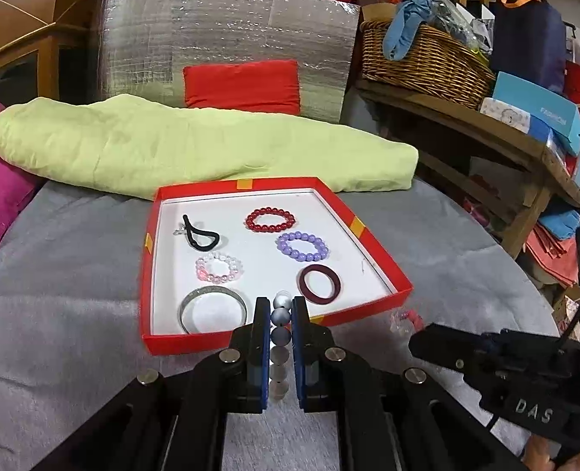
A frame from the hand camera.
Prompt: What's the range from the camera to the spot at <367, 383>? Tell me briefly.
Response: The depth of the spot at <367, 383> is 2.6in.

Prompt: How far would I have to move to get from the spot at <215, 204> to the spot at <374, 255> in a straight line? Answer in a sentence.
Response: From the spot at <215, 204> to the spot at <374, 255> it is 9.3in.

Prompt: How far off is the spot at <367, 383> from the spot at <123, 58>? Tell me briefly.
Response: The spot at <123, 58> and the spot at <367, 383> are 42.6in apart.

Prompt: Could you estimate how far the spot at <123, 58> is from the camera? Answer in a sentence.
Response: Seen from the camera, the spot at <123, 58> lies at a depth of 25.2in.

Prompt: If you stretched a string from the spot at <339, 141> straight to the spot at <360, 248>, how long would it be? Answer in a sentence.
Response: Going straight from the spot at <339, 141> to the spot at <360, 248> covers 10.5in.

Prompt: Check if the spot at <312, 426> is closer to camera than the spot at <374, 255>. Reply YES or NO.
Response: YES.

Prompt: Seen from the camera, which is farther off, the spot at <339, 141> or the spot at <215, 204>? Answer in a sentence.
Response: Of the spot at <339, 141> and the spot at <215, 204>, the one with the larger depth is the spot at <339, 141>.

